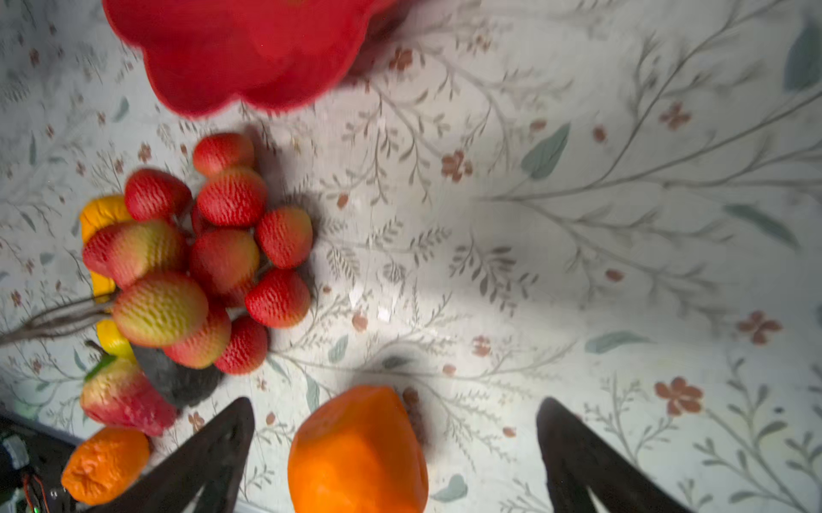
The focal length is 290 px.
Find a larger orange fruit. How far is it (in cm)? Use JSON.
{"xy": [358, 469], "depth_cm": 13.7}
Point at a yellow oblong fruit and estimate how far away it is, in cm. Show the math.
Pixel: (161, 308)
Edges: (142, 278), (178, 341)
Size in pixels = sqrt((178 - 142)^2 + (341 - 278)^2) = 73 px
True size ≈ 3.3 cm
Distance = focal length * true size / size in pixels = 290 * 3.3 / 73 = 13.1 cm
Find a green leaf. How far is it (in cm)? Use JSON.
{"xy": [540, 161], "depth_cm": 16.4}
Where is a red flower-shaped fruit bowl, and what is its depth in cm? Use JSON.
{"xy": [261, 52], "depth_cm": 21.7}
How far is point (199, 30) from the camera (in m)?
0.217
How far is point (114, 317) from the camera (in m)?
0.133
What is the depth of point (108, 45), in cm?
27.2
